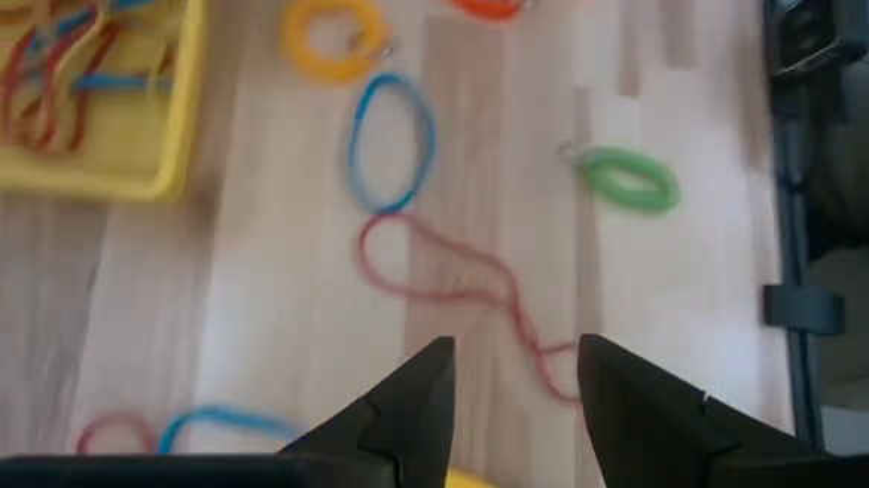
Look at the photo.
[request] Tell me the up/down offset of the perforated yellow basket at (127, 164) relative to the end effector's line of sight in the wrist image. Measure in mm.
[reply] Up: 29 millimetres
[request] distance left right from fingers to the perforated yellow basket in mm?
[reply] Left: 164 millimetres
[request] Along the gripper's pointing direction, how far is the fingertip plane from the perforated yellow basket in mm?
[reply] Around 115 millimetres
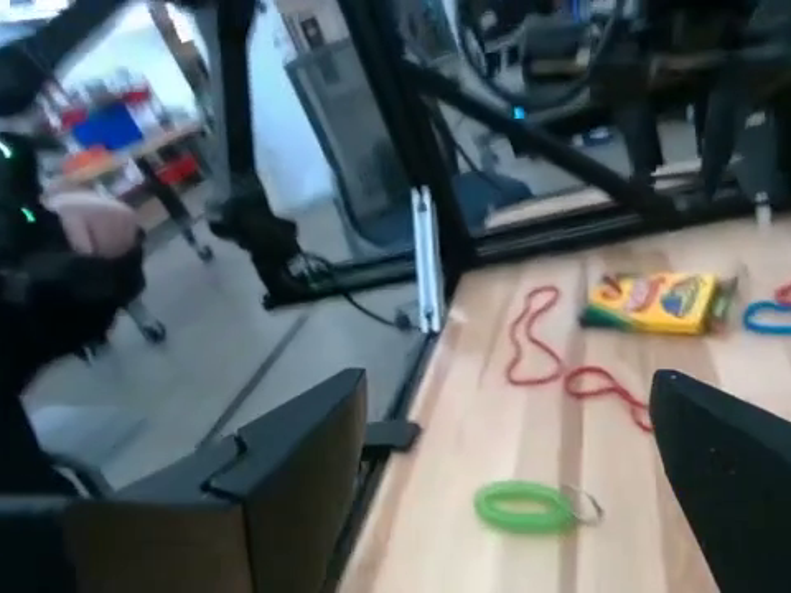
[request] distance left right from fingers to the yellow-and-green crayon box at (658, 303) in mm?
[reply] Right: 148 millimetres
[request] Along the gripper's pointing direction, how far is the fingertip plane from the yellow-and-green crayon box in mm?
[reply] Around 301 millimetres
